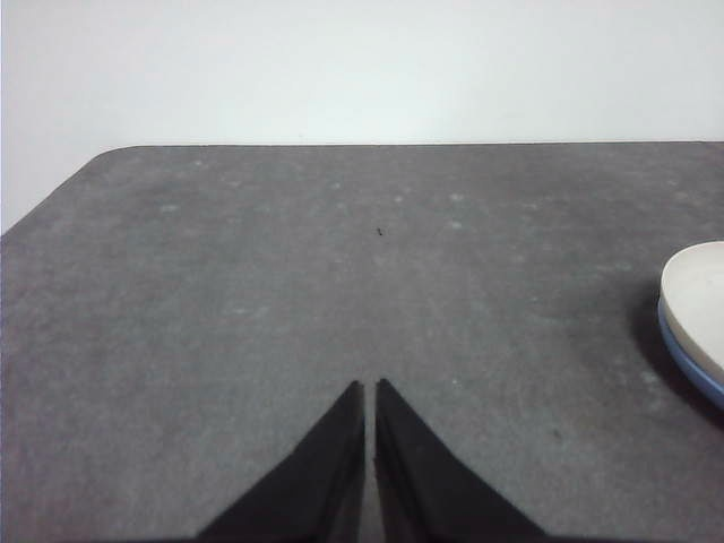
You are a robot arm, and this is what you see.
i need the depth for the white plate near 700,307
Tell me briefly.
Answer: Close to 0.358m.
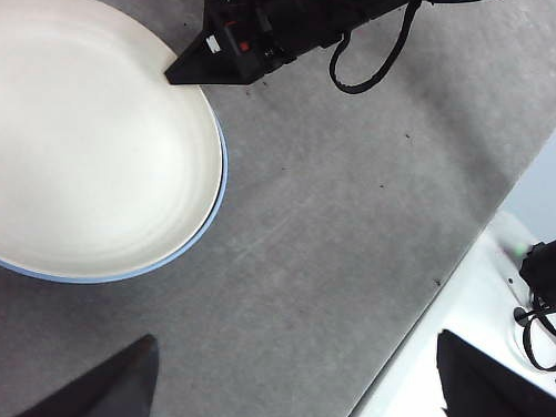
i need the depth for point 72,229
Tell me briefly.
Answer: Close to 0.321m.
